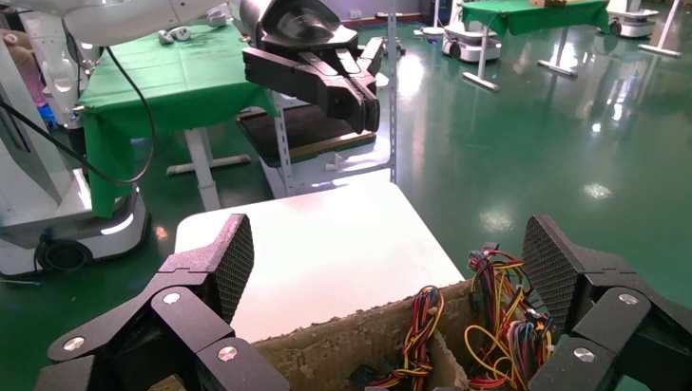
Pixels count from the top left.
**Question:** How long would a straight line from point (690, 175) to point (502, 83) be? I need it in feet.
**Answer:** around 6.2 ft

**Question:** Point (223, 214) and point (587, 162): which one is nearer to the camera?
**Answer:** point (223, 214)

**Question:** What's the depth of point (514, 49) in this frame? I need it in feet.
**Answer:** around 16.0 ft

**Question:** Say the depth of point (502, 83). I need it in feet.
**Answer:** around 12.9 ft

